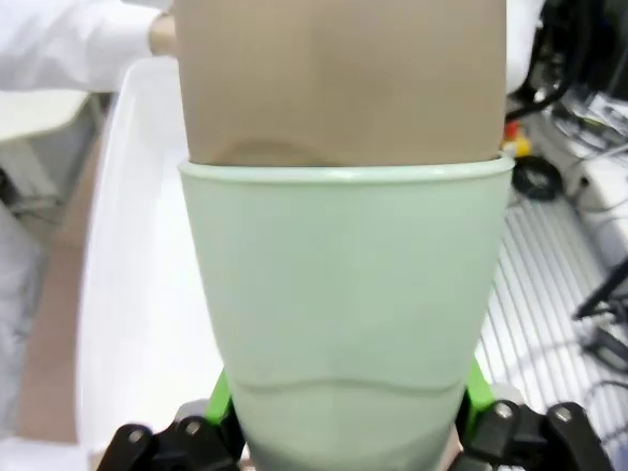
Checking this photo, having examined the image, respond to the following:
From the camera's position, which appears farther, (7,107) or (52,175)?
(52,175)

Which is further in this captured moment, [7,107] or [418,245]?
[7,107]

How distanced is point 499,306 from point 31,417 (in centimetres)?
79.2

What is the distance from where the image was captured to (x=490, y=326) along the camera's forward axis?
2.102ft

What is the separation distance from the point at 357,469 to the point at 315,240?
64 millimetres

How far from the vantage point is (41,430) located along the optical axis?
1.277 ft

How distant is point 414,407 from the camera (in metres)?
0.080

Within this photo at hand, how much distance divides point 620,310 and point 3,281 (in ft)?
3.572

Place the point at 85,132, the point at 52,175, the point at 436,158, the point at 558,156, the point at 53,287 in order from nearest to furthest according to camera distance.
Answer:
the point at 436,158 → the point at 53,287 → the point at 558,156 → the point at 52,175 → the point at 85,132

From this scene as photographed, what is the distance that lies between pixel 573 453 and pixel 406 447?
0.139 ft

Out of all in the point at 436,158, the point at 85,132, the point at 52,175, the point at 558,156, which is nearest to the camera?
the point at 436,158

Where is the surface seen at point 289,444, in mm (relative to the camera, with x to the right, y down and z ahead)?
(-6, 51, 86)

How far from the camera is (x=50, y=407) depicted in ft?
1.349

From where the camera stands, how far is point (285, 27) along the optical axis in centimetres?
5.3

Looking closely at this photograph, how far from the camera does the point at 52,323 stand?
489 mm

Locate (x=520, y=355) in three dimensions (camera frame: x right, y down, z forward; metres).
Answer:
(0.368, 0.210, 0.605)

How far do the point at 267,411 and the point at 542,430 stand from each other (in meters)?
0.072

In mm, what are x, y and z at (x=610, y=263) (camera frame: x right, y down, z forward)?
(666, 60, 699)

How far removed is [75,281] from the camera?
21.03 inches

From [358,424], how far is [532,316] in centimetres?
70.7

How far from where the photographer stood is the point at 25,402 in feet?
1.346

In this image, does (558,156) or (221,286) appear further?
(558,156)

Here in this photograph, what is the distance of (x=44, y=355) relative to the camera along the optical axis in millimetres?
458
